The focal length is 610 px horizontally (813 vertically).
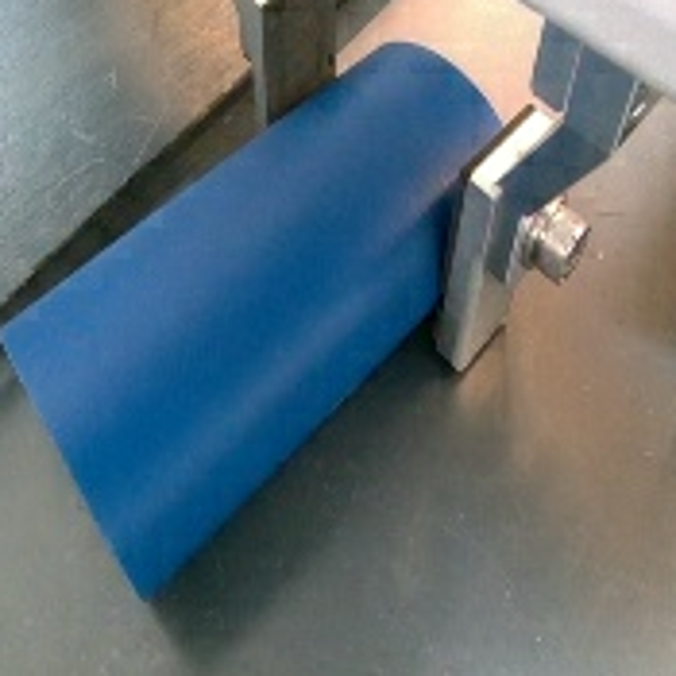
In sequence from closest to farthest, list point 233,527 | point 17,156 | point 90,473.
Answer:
point 90,473, point 233,527, point 17,156

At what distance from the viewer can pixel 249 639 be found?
0.361ft

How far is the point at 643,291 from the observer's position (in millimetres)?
146

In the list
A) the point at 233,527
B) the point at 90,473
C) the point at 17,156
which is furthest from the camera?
the point at 17,156

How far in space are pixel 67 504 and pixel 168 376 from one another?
4.1 centimetres

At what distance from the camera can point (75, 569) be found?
119 millimetres

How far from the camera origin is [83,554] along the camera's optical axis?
121mm

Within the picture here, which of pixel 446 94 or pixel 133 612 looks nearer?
pixel 133 612

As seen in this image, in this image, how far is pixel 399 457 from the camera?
12.7 cm

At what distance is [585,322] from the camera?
14.2 cm

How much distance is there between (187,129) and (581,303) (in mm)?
112

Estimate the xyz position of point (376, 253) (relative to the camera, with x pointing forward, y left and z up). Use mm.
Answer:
(124, -8, 13)

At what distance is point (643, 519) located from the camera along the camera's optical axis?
0.117 metres

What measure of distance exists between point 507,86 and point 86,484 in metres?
0.153

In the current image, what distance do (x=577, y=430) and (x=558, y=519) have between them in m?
0.017

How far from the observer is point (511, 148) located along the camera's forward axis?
115 mm

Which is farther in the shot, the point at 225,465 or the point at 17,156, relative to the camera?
the point at 17,156

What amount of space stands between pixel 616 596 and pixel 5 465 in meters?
0.127

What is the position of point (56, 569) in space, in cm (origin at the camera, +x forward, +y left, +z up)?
(11.9, 5.6, -3.5)

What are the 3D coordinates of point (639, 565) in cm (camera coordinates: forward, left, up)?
(11.2, -5.7, -3.2)

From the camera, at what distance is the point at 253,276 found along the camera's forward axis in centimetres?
11.3

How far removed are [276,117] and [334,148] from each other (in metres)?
0.029
